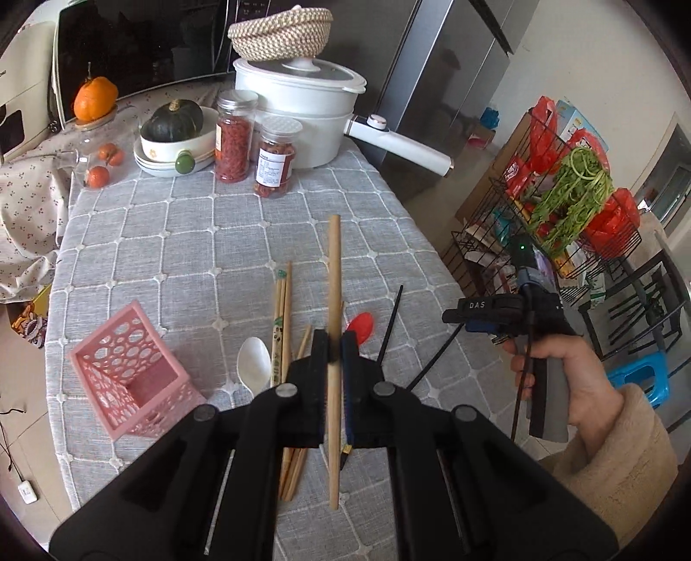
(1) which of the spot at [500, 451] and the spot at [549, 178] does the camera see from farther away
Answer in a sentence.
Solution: The more distant is the spot at [549, 178].
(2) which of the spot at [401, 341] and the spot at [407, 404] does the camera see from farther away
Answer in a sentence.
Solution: The more distant is the spot at [401, 341].
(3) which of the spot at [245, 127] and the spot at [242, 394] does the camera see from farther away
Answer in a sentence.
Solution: The more distant is the spot at [245, 127].
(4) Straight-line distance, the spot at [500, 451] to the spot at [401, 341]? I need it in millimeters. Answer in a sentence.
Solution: The distance is about 269 mm.
